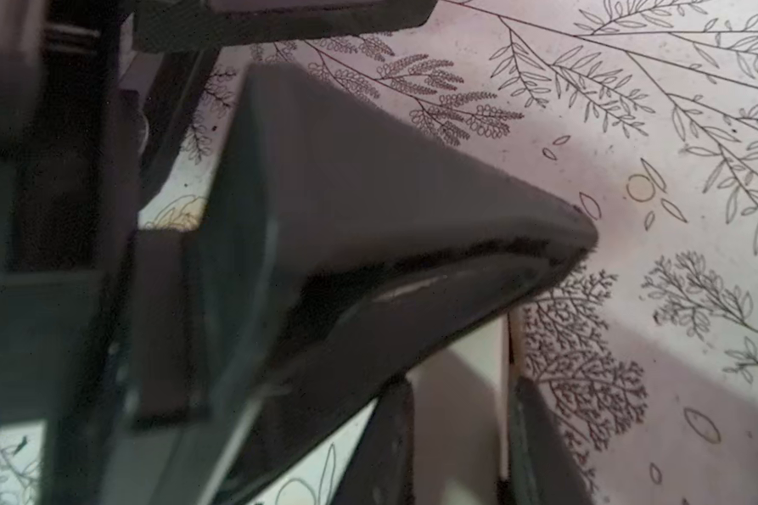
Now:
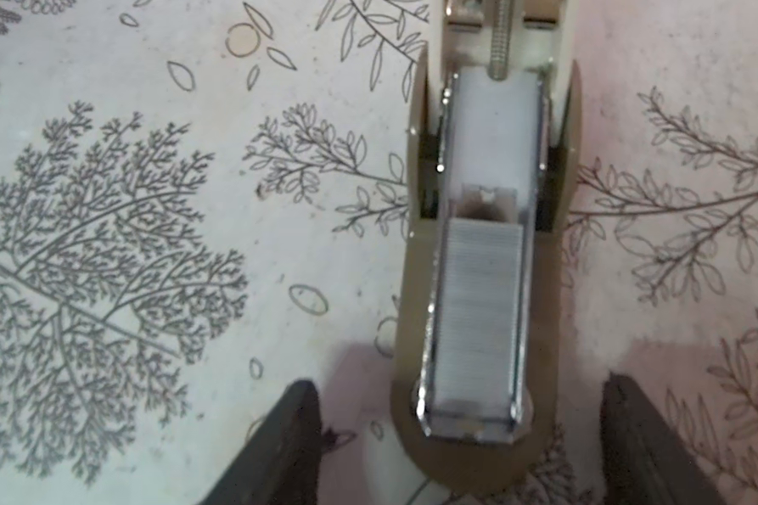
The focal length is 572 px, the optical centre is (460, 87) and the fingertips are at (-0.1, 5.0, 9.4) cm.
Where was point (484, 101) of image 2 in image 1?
out of view
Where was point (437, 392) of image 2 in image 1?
out of view
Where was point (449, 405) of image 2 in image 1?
out of view
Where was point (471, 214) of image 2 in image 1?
out of view
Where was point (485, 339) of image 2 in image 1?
out of view
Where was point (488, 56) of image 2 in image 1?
out of view
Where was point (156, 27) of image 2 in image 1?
[570, 163]
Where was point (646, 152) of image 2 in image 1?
out of view
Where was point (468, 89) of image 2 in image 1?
out of view
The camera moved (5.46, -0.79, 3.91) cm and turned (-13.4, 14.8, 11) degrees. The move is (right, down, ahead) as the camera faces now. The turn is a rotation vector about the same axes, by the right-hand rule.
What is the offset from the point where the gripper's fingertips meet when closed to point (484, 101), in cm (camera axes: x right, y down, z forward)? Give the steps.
Same point in image 1: out of view, so can't triangulate
Estimated depth ≈ 9.2 cm
Right of the camera = (x - centre x) × depth / focal length = (484 - 460) × 9.2 / 572 = 0.4 cm
Down from the camera = (y - centre y) × depth / focal length = (101 - 87) × 9.2 / 572 = 0.2 cm
Offset = (right, down, depth) - fingertips = (0.4, 0.2, 9.2) - (-0.1, 5.0, 9.4) = (0.5, -4.8, -0.2) cm
Would the fingertips close on that exact spot? no
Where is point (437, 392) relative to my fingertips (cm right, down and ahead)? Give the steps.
Same point in image 1: out of view, so can't triangulate
Estimated depth ≈ 8.6 cm
Right of the camera ≈ -0.3 cm
Down from the camera ≈ 4.3 cm
Offset = (right, down, depth) - fingertips = (-0.3, 4.3, 8.6) - (-0.1, 5.0, 9.4) = (-0.2, -0.7, -0.8) cm
Would the fingertips close on that exact spot? maybe
